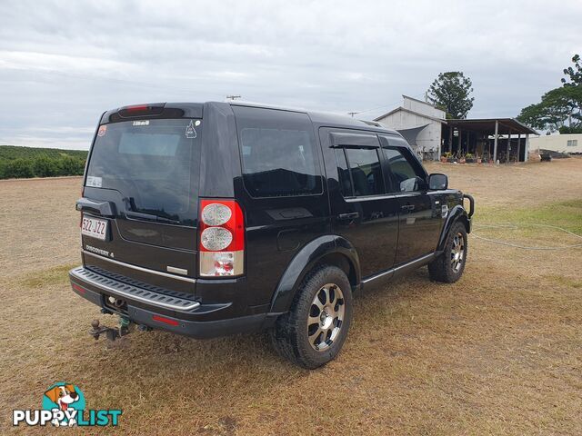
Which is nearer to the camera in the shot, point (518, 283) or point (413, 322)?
point (413, 322)

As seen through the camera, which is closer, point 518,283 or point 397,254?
point 397,254

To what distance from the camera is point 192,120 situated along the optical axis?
8.84ft

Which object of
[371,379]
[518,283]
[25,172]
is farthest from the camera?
[25,172]

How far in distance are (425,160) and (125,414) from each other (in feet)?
106

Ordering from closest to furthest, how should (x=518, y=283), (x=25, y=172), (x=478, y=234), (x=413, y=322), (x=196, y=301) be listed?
(x=196, y=301) → (x=413, y=322) → (x=518, y=283) → (x=478, y=234) → (x=25, y=172)

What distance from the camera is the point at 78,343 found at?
3707 millimetres

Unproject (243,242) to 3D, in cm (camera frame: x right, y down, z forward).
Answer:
(-30, 15, 263)

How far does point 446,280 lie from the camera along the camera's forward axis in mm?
5316

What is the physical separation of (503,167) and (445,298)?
28.8 meters

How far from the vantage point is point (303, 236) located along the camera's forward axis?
304cm

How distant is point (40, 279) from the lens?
5.48 metres

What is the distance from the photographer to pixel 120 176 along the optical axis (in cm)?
304

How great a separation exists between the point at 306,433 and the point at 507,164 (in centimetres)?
3460

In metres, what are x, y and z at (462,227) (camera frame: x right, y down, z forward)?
(2.20, 0.12, 5.46)

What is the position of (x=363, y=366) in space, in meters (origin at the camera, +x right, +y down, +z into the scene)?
(0.57, 1.16, 3.32)

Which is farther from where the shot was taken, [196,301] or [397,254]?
[397,254]

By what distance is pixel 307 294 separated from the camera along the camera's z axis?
3.08m

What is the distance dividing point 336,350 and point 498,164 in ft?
106

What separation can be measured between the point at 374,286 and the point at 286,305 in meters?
1.23

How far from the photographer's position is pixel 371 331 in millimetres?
3943

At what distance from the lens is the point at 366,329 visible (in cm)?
400

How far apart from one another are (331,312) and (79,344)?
221cm
